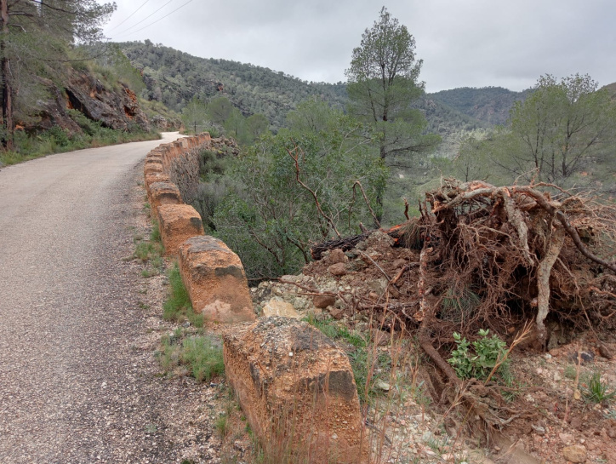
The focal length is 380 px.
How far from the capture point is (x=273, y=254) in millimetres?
7020

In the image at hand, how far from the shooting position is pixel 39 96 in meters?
13.0

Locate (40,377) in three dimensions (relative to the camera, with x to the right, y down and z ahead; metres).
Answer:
(-1.77, 0.96, 2.53)

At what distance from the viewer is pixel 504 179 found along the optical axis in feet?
46.4

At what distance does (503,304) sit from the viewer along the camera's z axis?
3.41m

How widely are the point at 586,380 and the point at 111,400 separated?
3589 millimetres

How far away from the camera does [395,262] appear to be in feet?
14.0

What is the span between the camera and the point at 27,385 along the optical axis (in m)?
2.46

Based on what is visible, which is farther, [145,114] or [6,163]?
[145,114]

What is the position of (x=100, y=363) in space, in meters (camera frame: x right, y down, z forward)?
(-1.47, 0.93, 2.72)

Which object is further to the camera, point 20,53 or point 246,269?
point 20,53

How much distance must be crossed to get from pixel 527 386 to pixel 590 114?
516 inches

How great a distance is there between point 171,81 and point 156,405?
59.1 metres

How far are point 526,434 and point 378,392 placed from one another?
1234 mm

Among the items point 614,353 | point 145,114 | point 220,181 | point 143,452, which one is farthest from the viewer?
point 145,114

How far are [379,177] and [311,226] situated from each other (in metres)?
2.39

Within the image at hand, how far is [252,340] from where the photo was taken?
7.21 ft

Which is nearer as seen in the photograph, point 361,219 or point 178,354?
point 178,354

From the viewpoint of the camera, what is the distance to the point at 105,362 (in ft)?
8.96

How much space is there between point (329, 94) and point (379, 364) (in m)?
71.7

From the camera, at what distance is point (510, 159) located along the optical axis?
1417 cm

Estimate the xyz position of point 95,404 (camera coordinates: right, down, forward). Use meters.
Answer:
(-1.28, 1.04, 2.31)

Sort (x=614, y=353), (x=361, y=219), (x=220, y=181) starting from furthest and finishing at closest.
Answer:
(x=220, y=181) → (x=361, y=219) → (x=614, y=353)
